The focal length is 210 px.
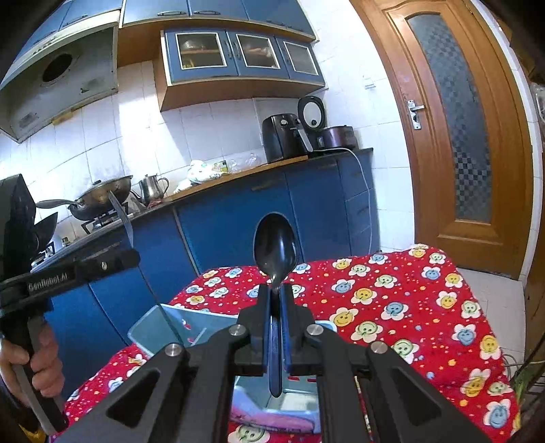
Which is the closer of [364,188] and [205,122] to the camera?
[205,122]

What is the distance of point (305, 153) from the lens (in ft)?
3.667

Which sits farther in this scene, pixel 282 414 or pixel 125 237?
pixel 125 237

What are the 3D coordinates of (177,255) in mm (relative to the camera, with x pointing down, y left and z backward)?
(63, 318, -643)

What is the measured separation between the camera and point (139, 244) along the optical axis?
56.2 centimetres

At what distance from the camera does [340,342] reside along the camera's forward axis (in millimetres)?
69

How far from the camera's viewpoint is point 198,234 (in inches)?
26.67

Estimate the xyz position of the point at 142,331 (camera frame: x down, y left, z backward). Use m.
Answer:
(0.101, 0.139, -0.175)

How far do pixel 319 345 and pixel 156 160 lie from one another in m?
1.205

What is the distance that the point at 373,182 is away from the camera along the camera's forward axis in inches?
51.68

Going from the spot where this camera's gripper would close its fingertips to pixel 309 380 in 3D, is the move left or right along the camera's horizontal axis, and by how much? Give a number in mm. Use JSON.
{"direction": "right", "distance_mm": 36}

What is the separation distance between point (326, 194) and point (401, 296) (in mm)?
828

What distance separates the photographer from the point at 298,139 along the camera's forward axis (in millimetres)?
1077

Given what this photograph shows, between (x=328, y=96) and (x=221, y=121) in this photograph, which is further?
(x=328, y=96)

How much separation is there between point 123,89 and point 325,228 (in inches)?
56.57

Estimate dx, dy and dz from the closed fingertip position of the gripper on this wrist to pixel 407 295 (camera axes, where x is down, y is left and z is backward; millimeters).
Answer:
(52, -200, -127)

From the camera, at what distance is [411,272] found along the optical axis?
0.302m

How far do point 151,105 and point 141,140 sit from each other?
0.229 m

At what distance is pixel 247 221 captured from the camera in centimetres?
78.3

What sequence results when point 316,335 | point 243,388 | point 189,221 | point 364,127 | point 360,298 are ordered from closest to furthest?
point 316,335, point 243,388, point 360,298, point 189,221, point 364,127

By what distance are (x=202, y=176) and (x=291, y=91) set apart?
3.510ft

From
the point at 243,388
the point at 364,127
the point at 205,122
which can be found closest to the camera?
the point at 243,388

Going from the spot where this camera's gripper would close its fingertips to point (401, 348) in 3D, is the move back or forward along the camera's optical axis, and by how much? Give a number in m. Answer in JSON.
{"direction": "forward", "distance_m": 0.052}

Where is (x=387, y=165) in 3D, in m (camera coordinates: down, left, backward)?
(-0.471, -0.757, -1.175)

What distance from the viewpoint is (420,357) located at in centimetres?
15.8

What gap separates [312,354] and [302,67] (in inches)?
61.91

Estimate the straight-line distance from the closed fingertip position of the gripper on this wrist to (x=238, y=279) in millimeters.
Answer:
335
